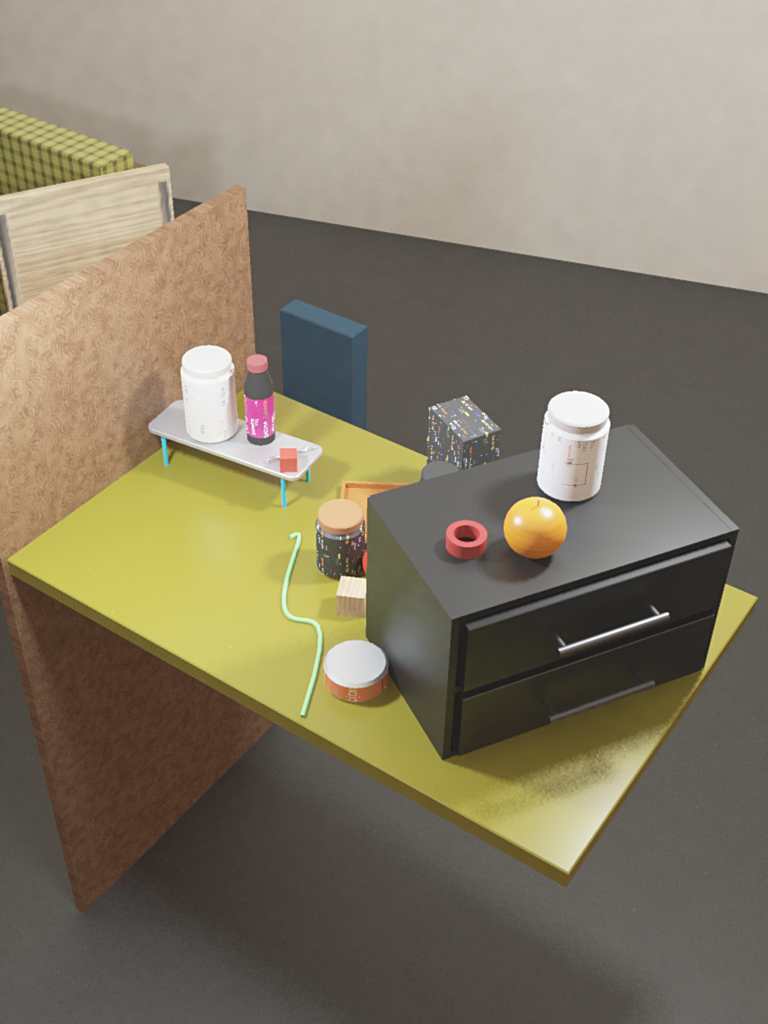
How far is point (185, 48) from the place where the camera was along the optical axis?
171.66 inches

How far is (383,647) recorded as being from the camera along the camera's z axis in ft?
5.627

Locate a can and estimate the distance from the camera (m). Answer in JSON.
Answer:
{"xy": [356, 671], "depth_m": 1.679}

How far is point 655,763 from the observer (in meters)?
2.752

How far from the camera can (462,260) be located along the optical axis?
173.75 inches

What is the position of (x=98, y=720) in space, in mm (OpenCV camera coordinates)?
(-495, 362, 2245)

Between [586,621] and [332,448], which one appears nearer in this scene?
[586,621]

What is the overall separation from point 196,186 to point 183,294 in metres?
2.840

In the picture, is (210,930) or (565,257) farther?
(565,257)

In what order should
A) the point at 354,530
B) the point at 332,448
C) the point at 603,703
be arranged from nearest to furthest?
the point at 603,703 < the point at 354,530 < the point at 332,448

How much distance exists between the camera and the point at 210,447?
78.12 inches

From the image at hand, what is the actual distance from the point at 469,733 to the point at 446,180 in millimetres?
3118

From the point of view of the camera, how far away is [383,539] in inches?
63.05

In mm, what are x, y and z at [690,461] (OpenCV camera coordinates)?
(845, -139, 3566)

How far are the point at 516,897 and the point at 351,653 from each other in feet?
3.323

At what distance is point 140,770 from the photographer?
242.7 centimetres

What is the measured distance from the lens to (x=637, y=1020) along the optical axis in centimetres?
230.5

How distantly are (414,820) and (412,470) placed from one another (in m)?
0.896
